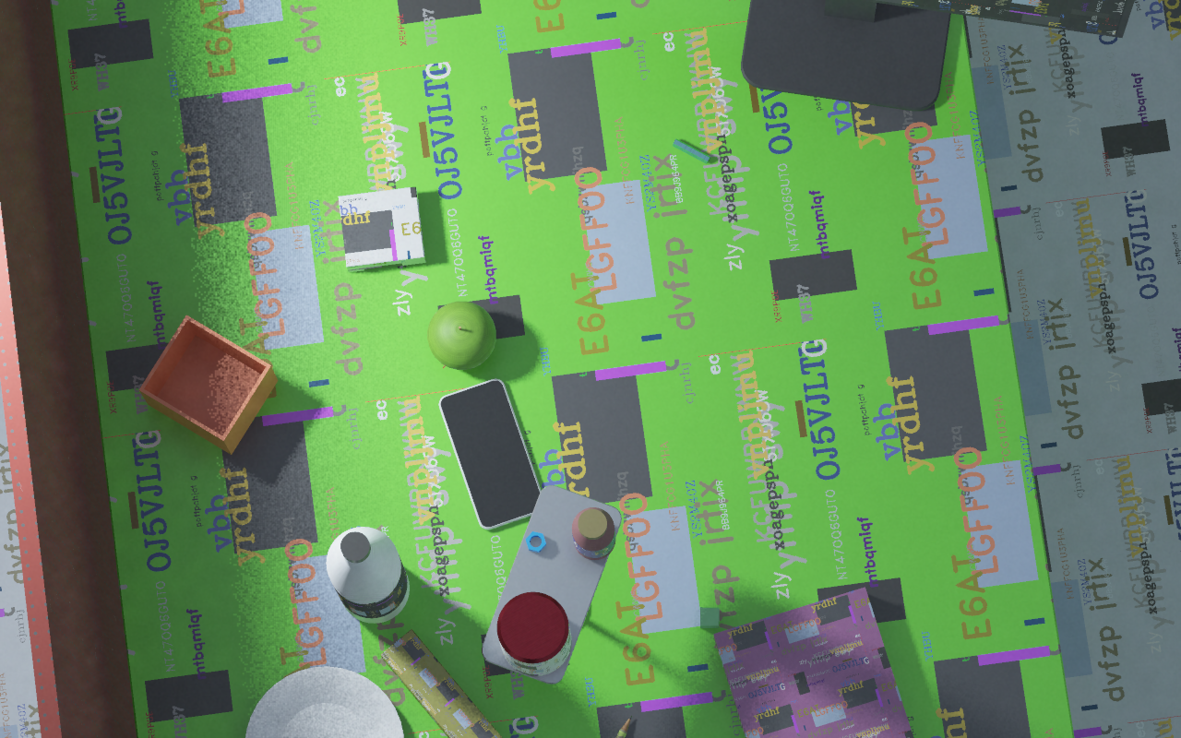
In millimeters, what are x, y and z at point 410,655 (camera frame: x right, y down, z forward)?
(-193, 306, 5246)

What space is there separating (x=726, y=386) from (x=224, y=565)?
0.577 meters

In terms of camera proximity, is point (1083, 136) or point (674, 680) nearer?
point (674, 680)

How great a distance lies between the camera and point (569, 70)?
5402 millimetres

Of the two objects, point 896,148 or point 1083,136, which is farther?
point 1083,136

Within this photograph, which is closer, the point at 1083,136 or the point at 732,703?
the point at 732,703

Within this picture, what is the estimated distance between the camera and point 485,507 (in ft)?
17.404

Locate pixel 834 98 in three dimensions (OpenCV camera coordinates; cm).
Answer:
(26.7, -29.6, 538.1)

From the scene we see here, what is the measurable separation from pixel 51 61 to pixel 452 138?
548 mm

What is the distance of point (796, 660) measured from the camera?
17.223 ft

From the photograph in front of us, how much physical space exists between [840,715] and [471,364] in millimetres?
547

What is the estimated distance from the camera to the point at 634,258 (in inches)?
211.06

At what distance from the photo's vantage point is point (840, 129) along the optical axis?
211.92 inches

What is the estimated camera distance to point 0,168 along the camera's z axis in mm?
4981

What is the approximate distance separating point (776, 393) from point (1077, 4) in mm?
541

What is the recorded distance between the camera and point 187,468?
17.483ft

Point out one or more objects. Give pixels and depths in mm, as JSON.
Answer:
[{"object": "bottle", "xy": [368, 575], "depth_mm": 5074}, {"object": "phone", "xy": [491, 453], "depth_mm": 5316}]

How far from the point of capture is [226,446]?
5.284 m
